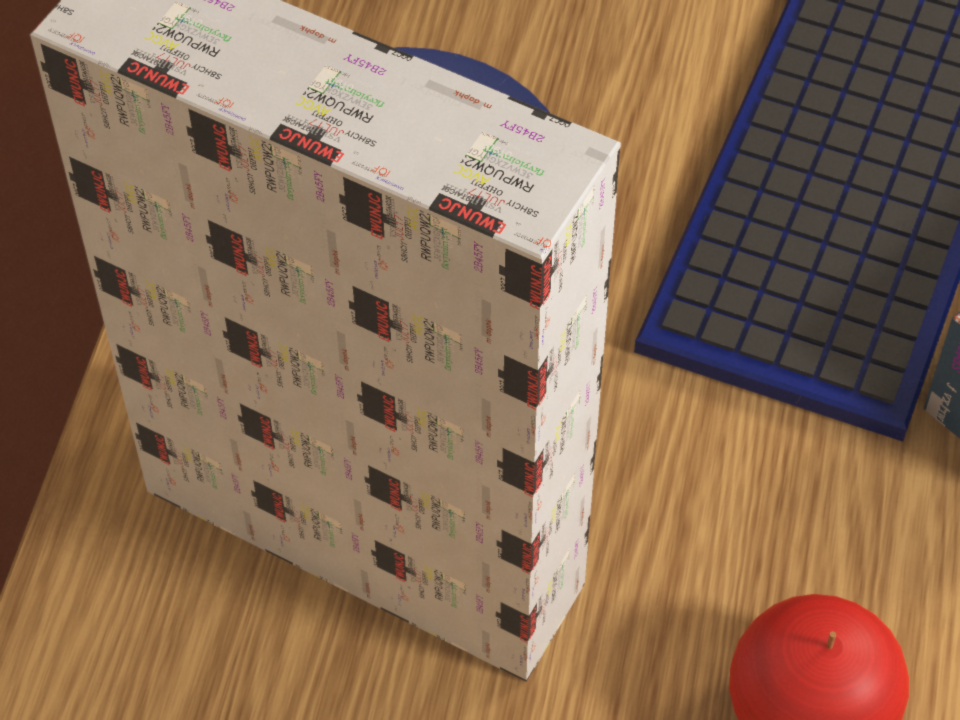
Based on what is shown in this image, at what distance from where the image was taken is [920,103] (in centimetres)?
106.9

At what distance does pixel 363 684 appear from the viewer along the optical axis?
0.91m

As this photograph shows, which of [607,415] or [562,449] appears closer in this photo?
[562,449]

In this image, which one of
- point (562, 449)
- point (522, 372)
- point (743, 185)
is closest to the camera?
point (522, 372)

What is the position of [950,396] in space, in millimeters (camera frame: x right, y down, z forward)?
(211, 16, 959)

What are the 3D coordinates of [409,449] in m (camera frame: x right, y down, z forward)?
(-0.026, 0.033, 0.799)

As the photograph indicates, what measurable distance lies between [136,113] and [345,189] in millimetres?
83

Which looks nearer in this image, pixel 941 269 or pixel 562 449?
pixel 562 449

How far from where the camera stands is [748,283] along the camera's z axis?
1.00 metres

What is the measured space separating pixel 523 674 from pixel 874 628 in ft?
0.49

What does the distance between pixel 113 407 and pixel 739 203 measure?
31.3 centimetres

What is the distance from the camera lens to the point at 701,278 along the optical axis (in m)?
1.00

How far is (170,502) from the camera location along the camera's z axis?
37.59 inches

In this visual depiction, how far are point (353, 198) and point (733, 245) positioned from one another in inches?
14.44

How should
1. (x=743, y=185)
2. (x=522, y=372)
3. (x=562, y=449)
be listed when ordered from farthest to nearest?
(x=743, y=185), (x=562, y=449), (x=522, y=372)

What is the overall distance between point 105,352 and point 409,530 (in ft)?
0.73

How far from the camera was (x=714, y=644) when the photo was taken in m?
0.92

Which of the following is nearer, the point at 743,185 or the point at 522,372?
the point at 522,372

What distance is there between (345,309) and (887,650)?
0.27m

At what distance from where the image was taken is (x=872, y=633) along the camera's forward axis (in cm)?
85.1

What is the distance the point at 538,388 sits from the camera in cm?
72.0

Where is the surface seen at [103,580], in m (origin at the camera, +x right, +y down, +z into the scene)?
(-0.165, 0.096, 0.934)

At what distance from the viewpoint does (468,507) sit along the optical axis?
2.659 ft
